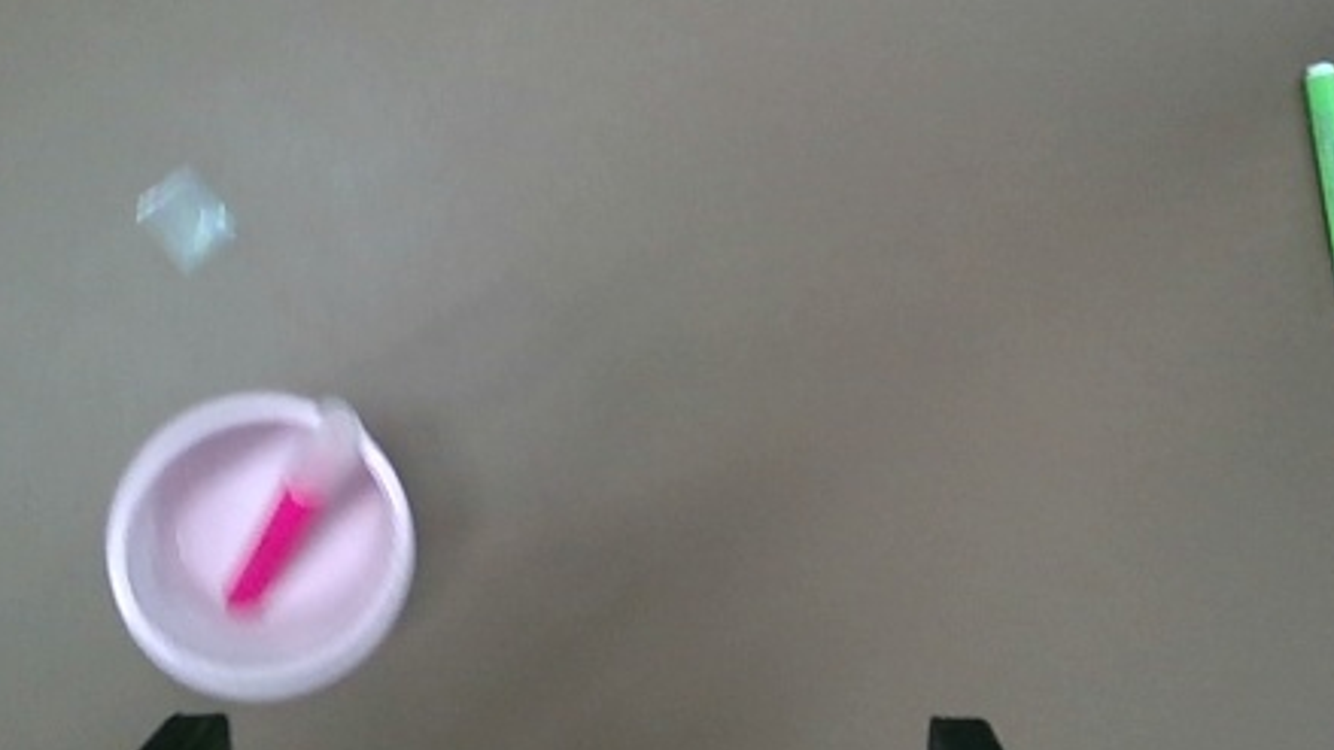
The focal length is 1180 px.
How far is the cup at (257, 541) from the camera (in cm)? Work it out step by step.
Actual span: about 10.7 cm
Edges: (192, 412), (328, 683)
Span in the image = sqrt((328 - 192)^2 + (683 - 412)^2) = 303 px
Depth = focal length * actual span / span in the image = 1180 * 10.7 / 303 = 41.7 cm
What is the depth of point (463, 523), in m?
0.475
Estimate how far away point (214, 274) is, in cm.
45.9
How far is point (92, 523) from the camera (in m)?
0.442
